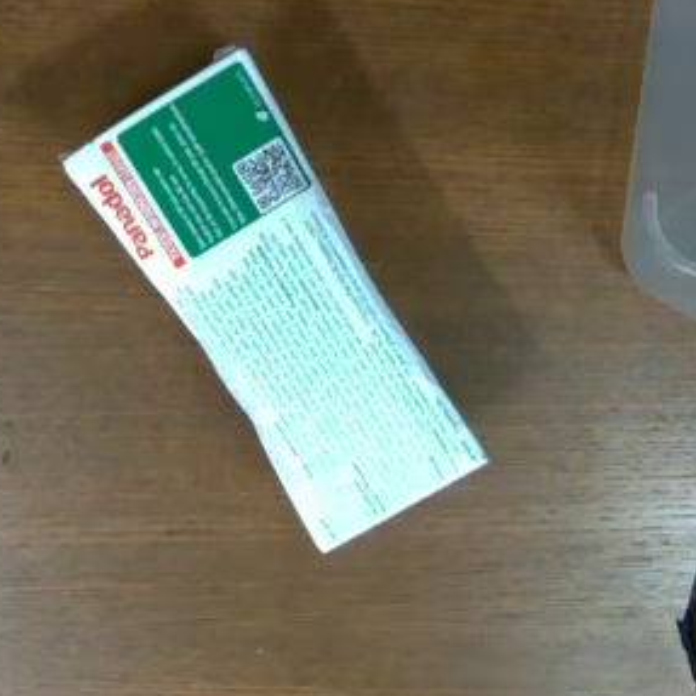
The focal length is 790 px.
Width across the green label seen at [212, 158], please.
about 0.034 metres
What depth would a depth sensor at the camera report for the green label seen at [212, 158]?
about 0.185 metres
